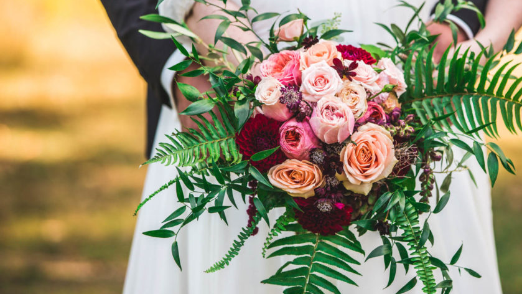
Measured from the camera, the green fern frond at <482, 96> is 4.6 ft away.
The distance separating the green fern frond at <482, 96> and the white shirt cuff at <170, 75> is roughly 1.7 ft.
